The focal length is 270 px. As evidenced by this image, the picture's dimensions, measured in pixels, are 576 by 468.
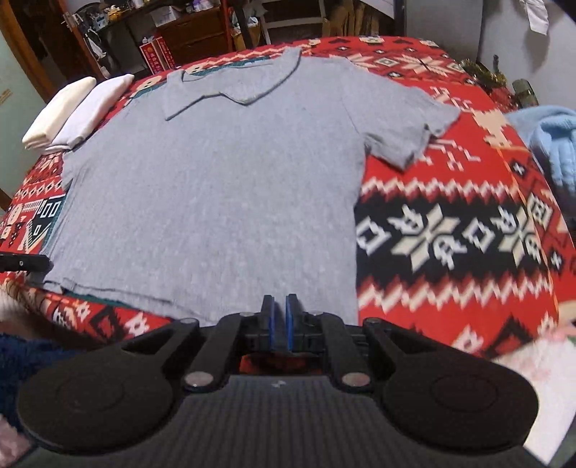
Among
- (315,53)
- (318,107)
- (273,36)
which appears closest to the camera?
(318,107)

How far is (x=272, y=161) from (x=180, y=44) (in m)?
1.937

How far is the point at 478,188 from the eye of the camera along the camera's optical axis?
191 millimetres

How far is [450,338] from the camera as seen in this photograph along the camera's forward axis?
14.0 cm

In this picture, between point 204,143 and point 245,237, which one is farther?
point 204,143

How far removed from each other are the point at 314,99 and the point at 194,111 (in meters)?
0.168

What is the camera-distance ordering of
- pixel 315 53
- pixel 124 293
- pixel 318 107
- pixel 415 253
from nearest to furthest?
pixel 415 253 < pixel 124 293 < pixel 318 107 < pixel 315 53

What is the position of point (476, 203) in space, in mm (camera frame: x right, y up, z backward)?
(170, 30, -184)

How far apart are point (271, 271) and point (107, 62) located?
2.499 m

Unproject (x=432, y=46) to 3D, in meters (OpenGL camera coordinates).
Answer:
(0.305, 0.384, -0.365)

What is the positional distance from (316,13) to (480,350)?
1992mm

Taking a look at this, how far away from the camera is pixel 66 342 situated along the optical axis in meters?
0.192

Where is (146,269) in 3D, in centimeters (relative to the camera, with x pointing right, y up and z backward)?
(-11.6, -2.7, -21.1)

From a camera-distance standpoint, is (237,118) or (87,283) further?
(237,118)

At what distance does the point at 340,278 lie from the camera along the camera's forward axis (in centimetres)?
17.7

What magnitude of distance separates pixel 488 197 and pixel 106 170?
1.506 feet

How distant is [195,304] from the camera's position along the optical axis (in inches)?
7.34

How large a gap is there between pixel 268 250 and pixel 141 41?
250.7 centimetres

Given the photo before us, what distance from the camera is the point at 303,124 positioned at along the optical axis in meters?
0.271

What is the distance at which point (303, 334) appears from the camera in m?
0.096

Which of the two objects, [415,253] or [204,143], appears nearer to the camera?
[415,253]

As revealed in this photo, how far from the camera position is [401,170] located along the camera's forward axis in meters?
0.214

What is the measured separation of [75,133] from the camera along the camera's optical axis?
1.282 ft
